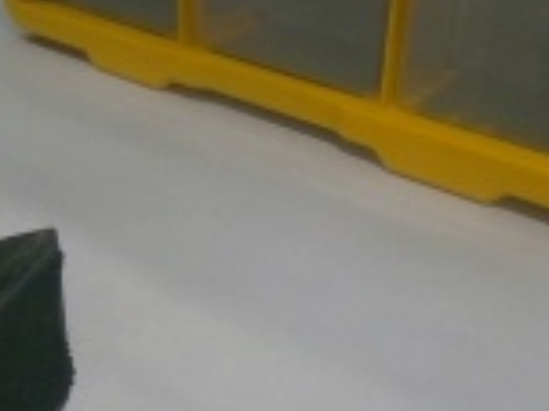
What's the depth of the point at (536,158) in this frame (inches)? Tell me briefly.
The range from the camera to the point at (536,158) is 12.5 inches.
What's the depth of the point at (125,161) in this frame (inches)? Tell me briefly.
The range from the camera to the point at (125,161) is 14.2 inches.
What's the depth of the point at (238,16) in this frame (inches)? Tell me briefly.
The range from the camera to the point at (238,16) is 15.5 inches.
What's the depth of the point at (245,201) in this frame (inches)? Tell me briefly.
The range from the camera to the point at (245,201) is 13.0 inches.
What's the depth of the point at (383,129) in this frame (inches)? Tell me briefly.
The range from the camera to the point at (383,129) is 13.8 inches.
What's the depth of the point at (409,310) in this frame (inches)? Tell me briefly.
The range from the camera to the point at (409,310) is 10.7 inches.
